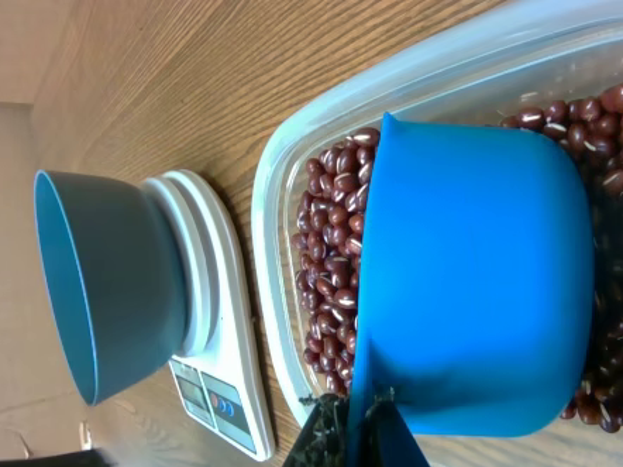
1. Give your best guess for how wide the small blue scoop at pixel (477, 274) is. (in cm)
Measured across, the small blue scoop at pixel (477, 274) comes to 5.0 cm.
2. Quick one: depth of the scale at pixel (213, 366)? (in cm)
From the lens, the scale at pixel (213, 366) is about 34.5 cm away.
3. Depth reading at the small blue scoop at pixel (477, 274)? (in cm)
In this image, the depth of the small blue scoop at pixel (477, 274) is roughly 9.2 cm.
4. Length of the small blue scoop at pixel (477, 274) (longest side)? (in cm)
The longest side of the small blue scoop at pixel (477, 274) is approximately 7.2 cm.
